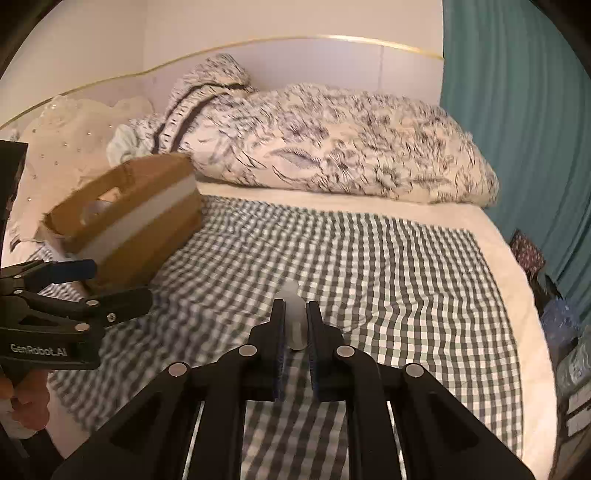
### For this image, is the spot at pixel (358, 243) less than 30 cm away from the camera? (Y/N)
N.

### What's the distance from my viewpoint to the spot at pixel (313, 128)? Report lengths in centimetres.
The distance from the camera to the spot at pixel (313, 128) is 52.7 cm.

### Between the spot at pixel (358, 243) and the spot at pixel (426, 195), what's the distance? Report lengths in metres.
The estimated distance from the spot at pixel (426, 195) to the spot at pixel (358, 243) is 0.287 m.

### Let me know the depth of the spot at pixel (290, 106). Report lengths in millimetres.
The distance between the lens and the spot at pixel (290, 106) is 579 mm.

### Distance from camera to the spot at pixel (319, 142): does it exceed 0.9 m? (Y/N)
N.

